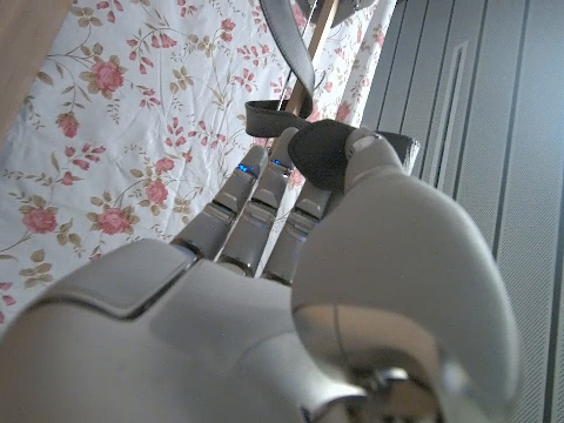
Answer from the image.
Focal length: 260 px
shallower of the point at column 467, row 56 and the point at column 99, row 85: The point at column 99, row 85.
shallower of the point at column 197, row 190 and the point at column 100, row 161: The point at column 100, row 161.
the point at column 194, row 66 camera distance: 685 mm.
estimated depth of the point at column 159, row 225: 645 mm.
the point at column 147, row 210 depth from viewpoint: 630 mm.
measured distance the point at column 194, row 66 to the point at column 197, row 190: 293 mm.
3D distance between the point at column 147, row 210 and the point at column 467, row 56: 1977 mm.
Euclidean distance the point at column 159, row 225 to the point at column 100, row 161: 174 mm.
